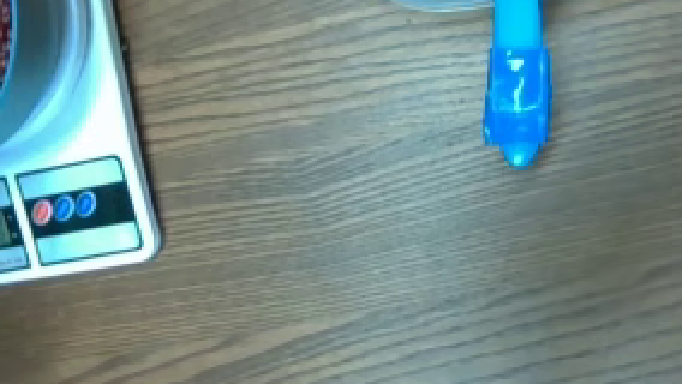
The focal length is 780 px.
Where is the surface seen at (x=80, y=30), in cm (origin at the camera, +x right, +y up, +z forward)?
(-13.9, 8.7, 41.5)

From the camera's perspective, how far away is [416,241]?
1.380 feet

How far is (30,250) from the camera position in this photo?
1.502 ft

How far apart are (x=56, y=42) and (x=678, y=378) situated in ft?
1.18

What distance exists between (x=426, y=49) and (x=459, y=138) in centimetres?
5.0

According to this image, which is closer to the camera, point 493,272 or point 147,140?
point 493,272

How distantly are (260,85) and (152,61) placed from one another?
66mm

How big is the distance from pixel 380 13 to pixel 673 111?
158 mm

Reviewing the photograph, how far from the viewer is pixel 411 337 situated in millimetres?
427

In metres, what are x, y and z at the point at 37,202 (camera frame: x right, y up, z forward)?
(-0.173, -0.006, 0.450)

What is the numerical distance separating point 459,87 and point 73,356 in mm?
279

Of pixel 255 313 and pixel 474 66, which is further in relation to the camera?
pixel 255 313

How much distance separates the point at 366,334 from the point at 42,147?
20.9cm

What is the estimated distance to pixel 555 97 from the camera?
1.296ft

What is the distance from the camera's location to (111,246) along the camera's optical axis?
446 millimetres

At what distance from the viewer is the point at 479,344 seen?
0.42 metres

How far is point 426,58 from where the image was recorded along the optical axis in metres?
0.41

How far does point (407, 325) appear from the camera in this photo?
0.43 meters

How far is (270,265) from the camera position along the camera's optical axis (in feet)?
1.45

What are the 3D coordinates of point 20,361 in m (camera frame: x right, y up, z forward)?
(-0.195, -0.103, 0.486)

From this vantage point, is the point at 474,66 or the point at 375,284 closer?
the point at 474,66
